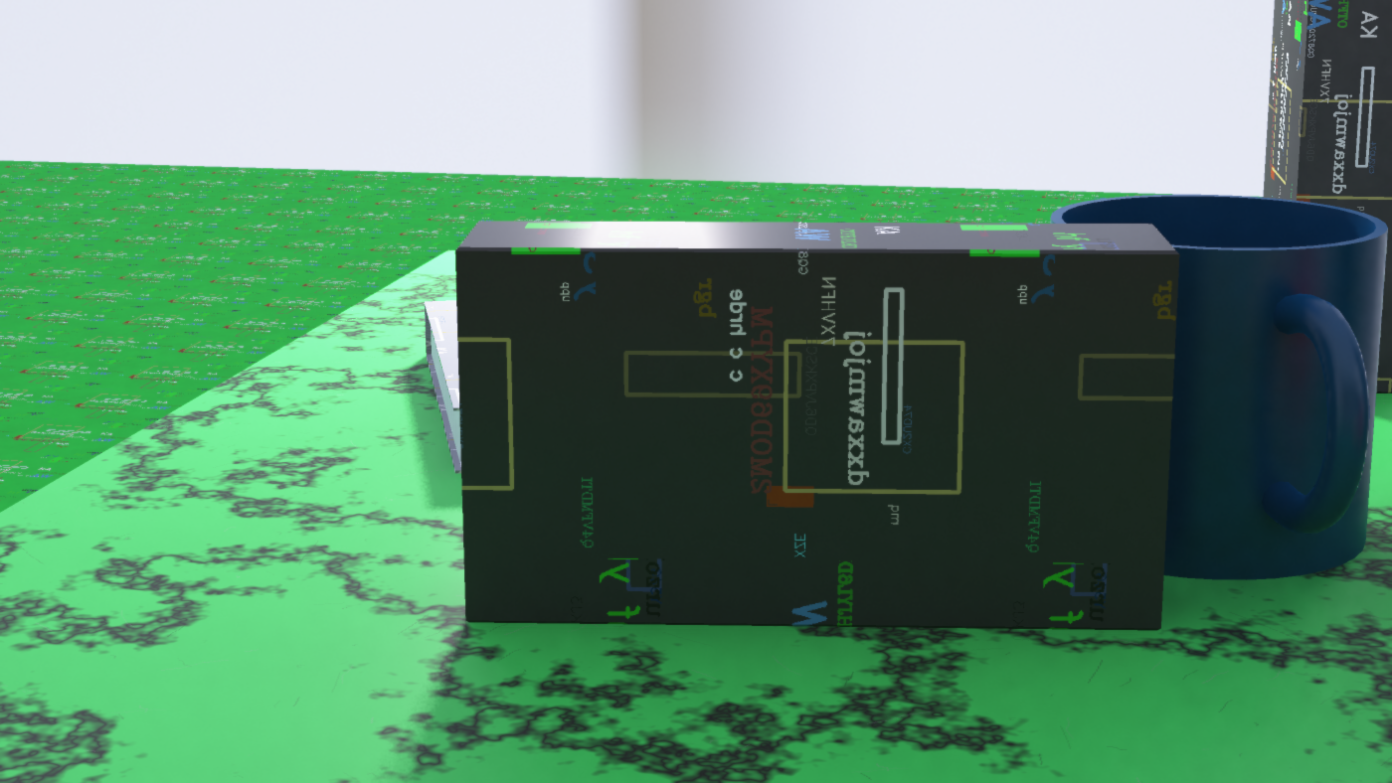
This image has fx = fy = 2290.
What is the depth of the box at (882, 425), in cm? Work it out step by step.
True size ~ 17.2 cm
Edge pixels: (460, 423), (1170, 427)
Apparent size = sqrt((1170 - 460)**2 + (427 - 423)**2) = 710 px
Depth = focal length * true size / apparent size = 2290 * 17.2 / 710 = 55.5 cm
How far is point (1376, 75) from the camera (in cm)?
77.0
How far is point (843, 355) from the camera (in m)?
0.55
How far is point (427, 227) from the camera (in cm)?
477.5
